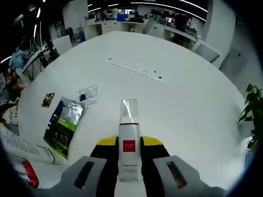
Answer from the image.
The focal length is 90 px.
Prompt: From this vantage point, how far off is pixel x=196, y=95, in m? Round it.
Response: about 0.25 meters

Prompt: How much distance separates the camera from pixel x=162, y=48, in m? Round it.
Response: about 0.47 meters

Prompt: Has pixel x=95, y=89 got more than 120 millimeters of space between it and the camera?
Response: yes

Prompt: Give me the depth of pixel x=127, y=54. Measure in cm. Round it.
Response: about 38 centimeters

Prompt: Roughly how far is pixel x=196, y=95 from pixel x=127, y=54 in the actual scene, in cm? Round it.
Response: about 35 centimeters

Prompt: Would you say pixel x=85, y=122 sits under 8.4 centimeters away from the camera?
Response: no

